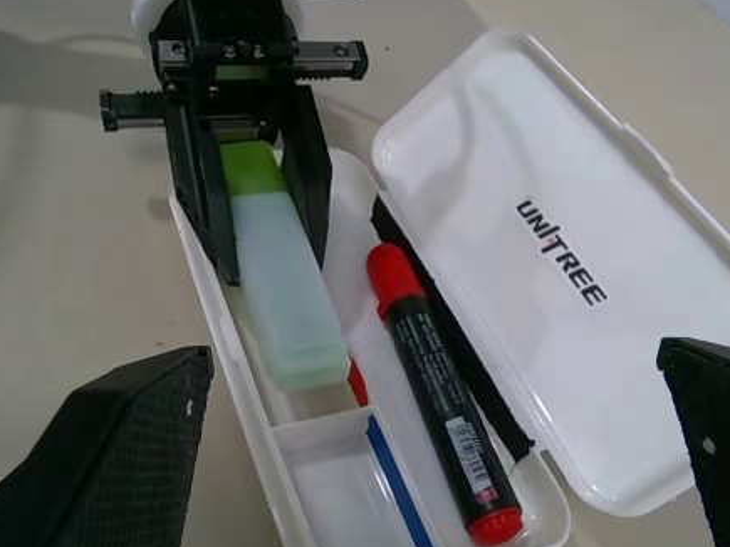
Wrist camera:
Which is farther away in this picture, pixel (47, 197) or pixel (165, 366)?

Pixel (47, 197).

Which is farther away in this picture, pixel (417, 413) or pixel (104, 200)?

Pixel (104, 200).

What's the z-distance of pixel (32, 222) from the camera?

261 millimetres.

Let me know the depth of pixel (195, 93).

243 millimetres.

How much distance lies between pixel (165, 366) and pixel (104, 200), point to point?

213 millimetres.

Say whether pixel (526, 385) is located less than 100 millimetres from the camera that shot this. (yes/no)

No.

Estimate the real-world distance between pixel (47, 197) and pixel (417, 413).

172 millimetres.

